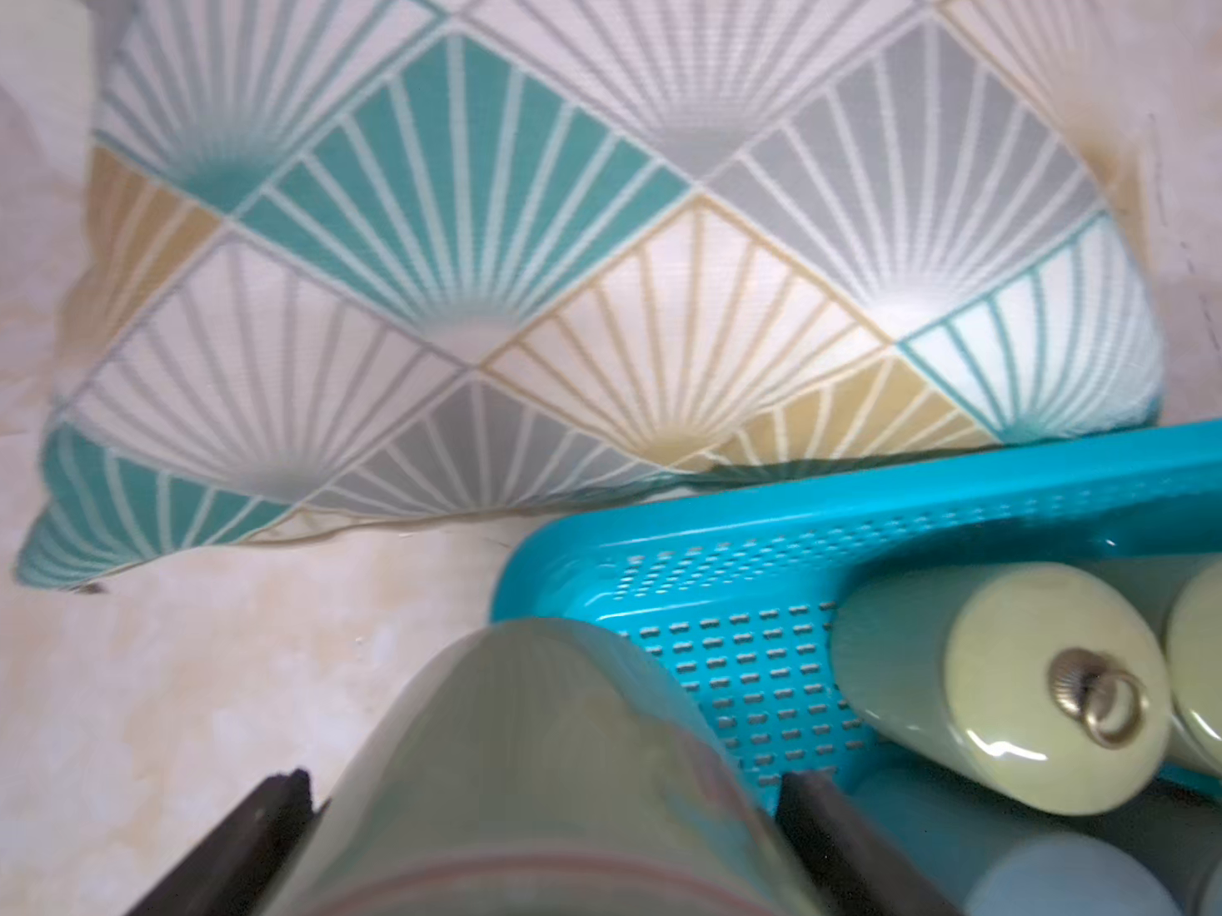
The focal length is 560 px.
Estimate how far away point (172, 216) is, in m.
0.148
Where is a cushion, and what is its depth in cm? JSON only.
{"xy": [512, 254], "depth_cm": 15.0}
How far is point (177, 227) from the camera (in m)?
0.148
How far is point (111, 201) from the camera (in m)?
0.155
